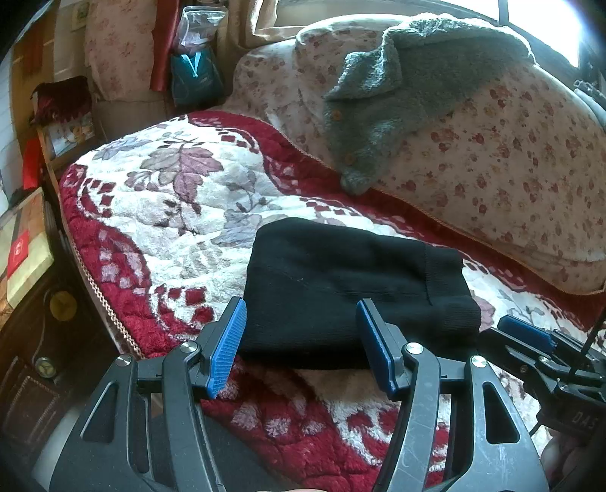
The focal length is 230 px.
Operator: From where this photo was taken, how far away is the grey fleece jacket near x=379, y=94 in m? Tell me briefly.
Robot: It's 0.418 metres away.
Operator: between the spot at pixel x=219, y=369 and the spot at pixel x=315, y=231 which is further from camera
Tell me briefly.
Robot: It's the spot at pixel x=315, y=231.
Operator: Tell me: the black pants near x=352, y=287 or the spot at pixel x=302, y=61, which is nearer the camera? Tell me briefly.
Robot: That would be the black pants near x=352, y=287.
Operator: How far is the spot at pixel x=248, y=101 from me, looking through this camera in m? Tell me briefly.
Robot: Looks like 0.628 metres.
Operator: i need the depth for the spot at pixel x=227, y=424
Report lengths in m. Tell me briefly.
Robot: Roughly 0.154 metres.
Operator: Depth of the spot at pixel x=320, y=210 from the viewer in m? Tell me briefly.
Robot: The depth is 0.417 metres.
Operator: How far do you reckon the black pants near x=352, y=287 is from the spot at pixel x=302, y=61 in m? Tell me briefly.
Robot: The distance is about 0.660 metres.
